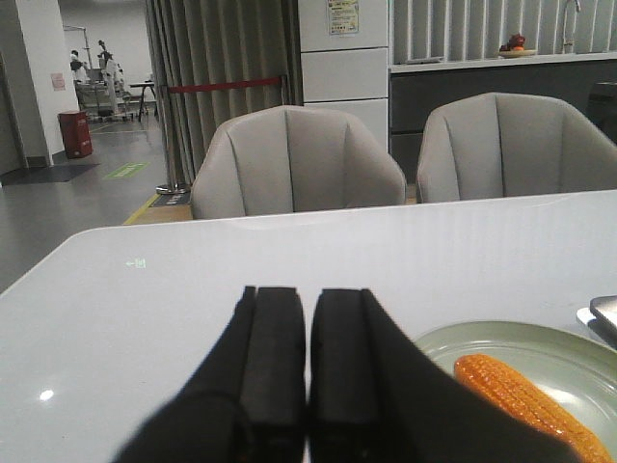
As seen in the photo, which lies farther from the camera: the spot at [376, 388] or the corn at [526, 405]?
the corn at [526, 405]

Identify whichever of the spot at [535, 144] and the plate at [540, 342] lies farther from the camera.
the spot at [535, 144]

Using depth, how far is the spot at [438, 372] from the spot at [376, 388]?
approx. 0.011 m

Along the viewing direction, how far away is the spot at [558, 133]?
approx. 1.153 m

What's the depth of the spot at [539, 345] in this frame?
approx. 0.427 m

